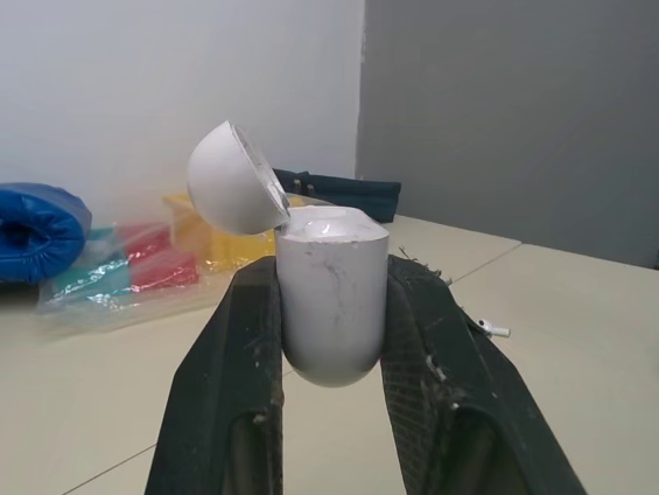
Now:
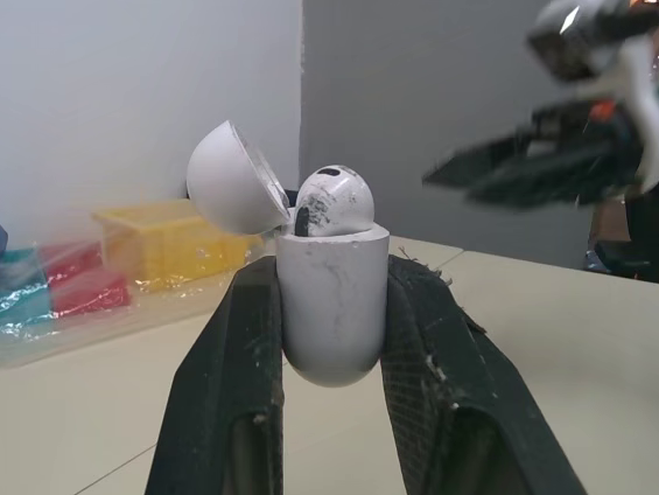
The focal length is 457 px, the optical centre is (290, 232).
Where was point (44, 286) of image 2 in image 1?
[126, 263]
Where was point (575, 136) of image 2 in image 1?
moved
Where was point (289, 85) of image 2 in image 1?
[350, 75]
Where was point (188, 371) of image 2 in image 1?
on the gripper
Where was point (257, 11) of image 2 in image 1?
[320, 2]
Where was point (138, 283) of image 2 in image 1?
[207, 263]
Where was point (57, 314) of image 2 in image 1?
[138, 288]
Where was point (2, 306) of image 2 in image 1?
[91, 279]
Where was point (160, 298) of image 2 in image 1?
[226, 277]
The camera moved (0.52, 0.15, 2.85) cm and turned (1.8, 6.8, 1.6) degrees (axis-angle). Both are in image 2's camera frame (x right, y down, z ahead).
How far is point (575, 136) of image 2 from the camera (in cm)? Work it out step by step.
Match in image 1: it moved, so can't triangulate
Estimated depth ~ 25.7 cm
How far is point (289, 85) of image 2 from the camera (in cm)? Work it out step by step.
Match in image 1: (350, 75)
Lens distortion: small
Without the rotation = (350, 75) rotated by (-1.8, -6.8, -1.6) degrees = (291, 91)
Parallax in y = 91 - 85 = 6 px, too small to triangulate
Estimated depth ~ 91.4 cm
